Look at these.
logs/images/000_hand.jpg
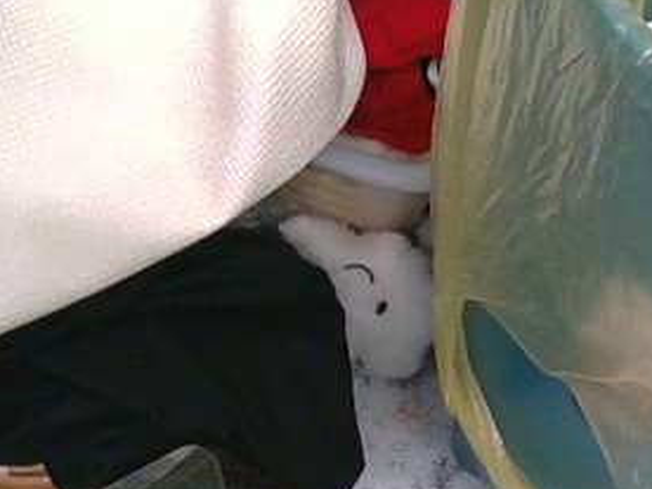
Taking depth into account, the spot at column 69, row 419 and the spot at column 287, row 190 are 5.5 inches apart.
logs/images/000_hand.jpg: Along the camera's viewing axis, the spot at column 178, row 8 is 14.0 inches out.
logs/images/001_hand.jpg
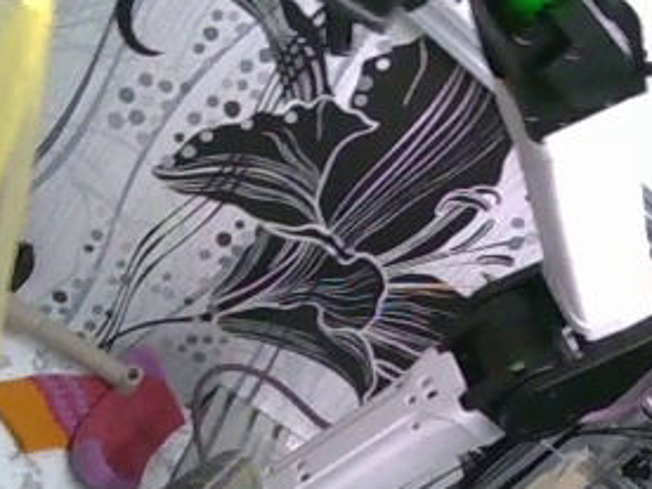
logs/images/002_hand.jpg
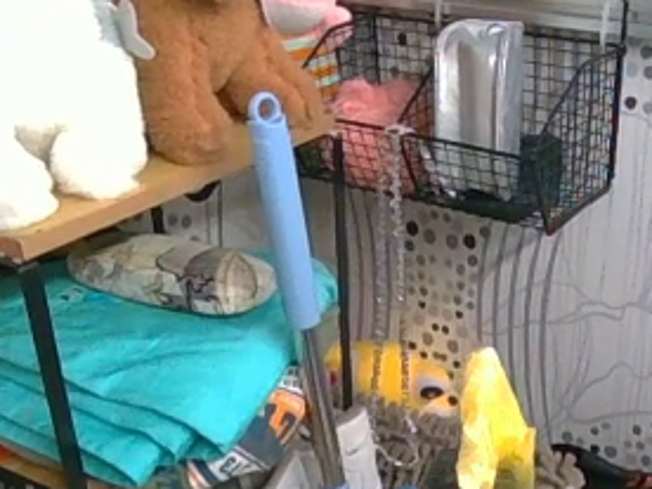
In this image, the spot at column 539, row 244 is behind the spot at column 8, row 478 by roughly 10.9 inches.
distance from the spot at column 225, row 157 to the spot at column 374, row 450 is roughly 10.9 inches
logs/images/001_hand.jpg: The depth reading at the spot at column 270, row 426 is 39.6 inches.
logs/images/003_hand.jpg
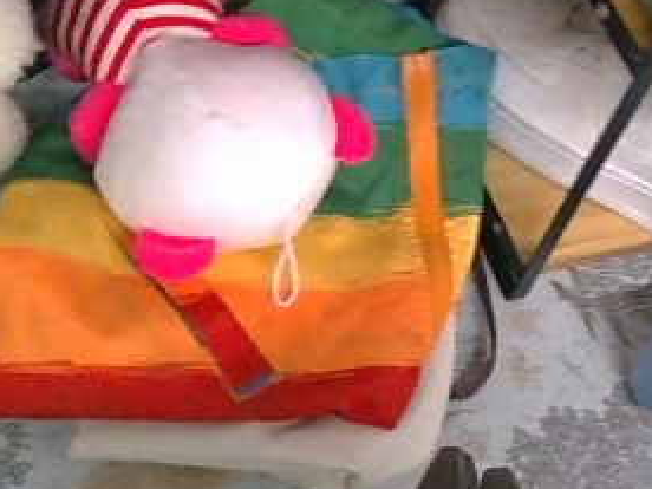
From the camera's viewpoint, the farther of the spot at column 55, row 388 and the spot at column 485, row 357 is the spot at column 485, row 357.
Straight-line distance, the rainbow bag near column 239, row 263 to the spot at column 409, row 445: 5.2 inches.
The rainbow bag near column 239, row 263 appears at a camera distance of 20.0 inches.
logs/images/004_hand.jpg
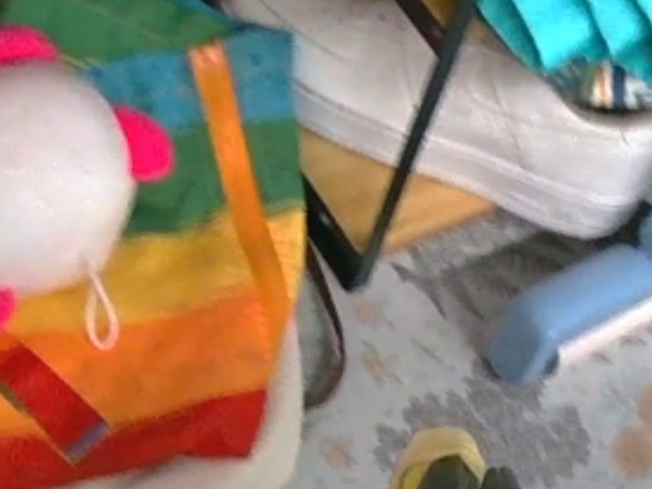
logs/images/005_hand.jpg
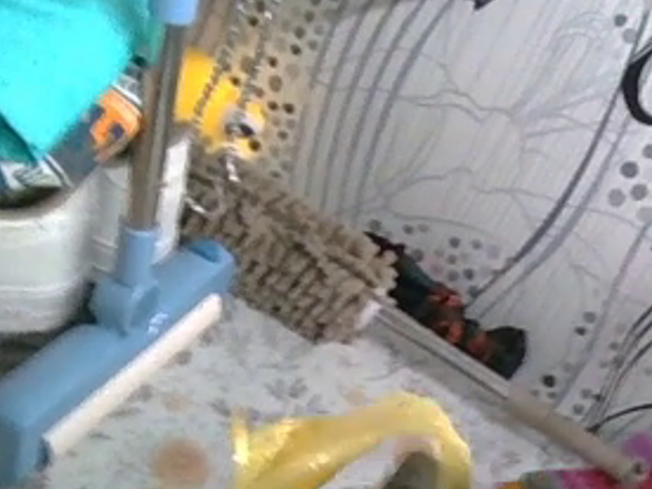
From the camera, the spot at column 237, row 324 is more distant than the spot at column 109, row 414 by 4.4 inches.
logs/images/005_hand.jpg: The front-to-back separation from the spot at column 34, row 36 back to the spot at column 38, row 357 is 4.5 inches.
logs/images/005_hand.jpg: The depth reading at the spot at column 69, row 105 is 18.6 inches.
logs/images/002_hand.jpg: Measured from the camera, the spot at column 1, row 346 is 24.1 inches away.
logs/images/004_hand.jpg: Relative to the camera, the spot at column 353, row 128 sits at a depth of 22.2 inches.
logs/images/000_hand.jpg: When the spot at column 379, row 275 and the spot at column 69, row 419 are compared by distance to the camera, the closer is the spot at column 69, row 419.
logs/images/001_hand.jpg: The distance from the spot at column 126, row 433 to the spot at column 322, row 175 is 11.7 inches.
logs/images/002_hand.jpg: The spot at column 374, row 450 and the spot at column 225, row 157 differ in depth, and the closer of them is the spot at column 225, row 157.
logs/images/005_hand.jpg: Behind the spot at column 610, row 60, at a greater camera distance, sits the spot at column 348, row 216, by 7.6 inches.
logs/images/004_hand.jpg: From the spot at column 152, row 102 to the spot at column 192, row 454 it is 7.6 inches.
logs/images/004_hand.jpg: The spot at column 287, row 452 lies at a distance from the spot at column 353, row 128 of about 7.9 inches.
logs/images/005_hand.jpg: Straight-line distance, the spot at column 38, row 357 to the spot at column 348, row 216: 16.0 inches.
